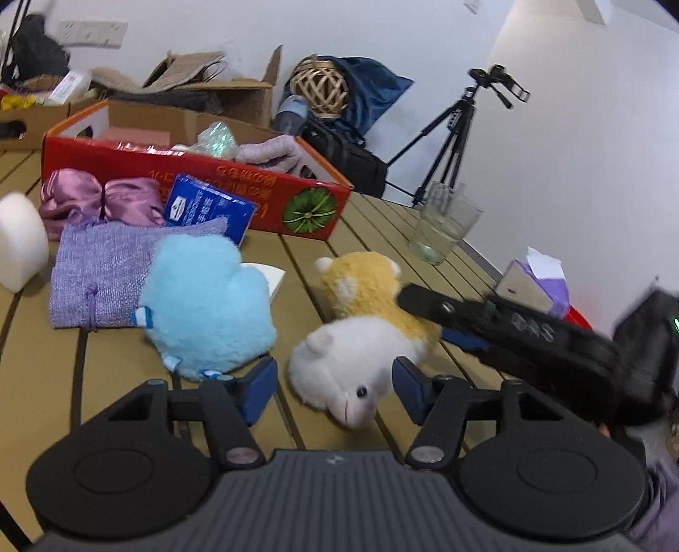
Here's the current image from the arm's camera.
Please report the distance between the lens and the point at [192, 540]. Reply in plain English.

I'd say 3.3 centimeters.

Depth comparison between the point at [167, 122] and the blue plush located at [208, 306]: which is farther? Reply in plain English.

The point at [167, 122] is more distant.

What's the depth of the point at [306, 386] in this frame? Reply in plain English.

16.8 centimeters.

Tell me by how much the point at [543, 119] is farther from the camera than the point at [141, 302]. Reply in plain English.

151.1 centimeters.

Give the range difference of the point at [428, 146] relative to the white-and-yellow plush animal located at [361, 340]. Reply in plain English.

Approximately 111.7 centimeters.

